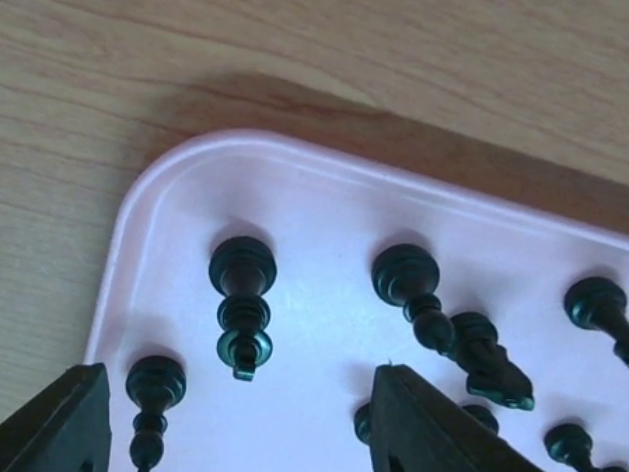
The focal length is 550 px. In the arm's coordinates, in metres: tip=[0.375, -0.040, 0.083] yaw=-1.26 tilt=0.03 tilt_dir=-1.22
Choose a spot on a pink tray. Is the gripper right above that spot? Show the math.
Pink tray: pixel (266, 458)
Spot straight below the gripper: (234, 223)
Error right in the image ≈ 0.011 m
Error up in the image ≈ -0.098 m
Image right, in the arm's axes = (cos(yaw), sin(yaw)) = (cos(-1.26), sin(-1.26)) = (0.306, -0.952)
Image up, in the arm's axes = (-sin(yaw), cos(yaw)) = (0.952, 0.306)
Move = error right * image right + error up * image up = 0.011 * (0.306, -0.952) + (-0.098) * (0.952, 0.306) = (-0.090, -0.040) m
Goal = tip + move = (0.375, -0.040) + (-0.090, -0.040) = (0.285, -0.080) m
Length of the move = sqrt((-0.090)^2 + (-0.040)^2) = 0.098 m
Lined up (within 0.02 m)? 0.098 >= 0.02, so no
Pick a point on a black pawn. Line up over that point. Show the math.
Black pawn: pixel (154, 384)
Spot straight below the gripper: (234, 223)
Error right in the image ≈ -0.026 m
Error up in the image ≈ -0.052 m
Image right, in the arm's axes = (cos(yaw), sin(yaw)) = (cos(-1.26), sin(-1.26)) = (0.306, -0.952)
Image up, in the arm's axes = (-sin(yaw), cos(yaw)) = (0.952, 0.306)
Move = error right * image right + error up * image up = -0.026 * (0.306, -0.952) + (-0.052) * (0.952, 0.306) = (-0.057, 0.009) m
Goal = tip + move = (0.375, -0.040) + (-0.057, 0.009) = (0.318, -0.031) m
Length of the move = sqrt((-0.057)^2 + 0.009^2) = 0.058 m
Lined up before moving (within 0.02 m)? 0.058 >= 0.02, so no
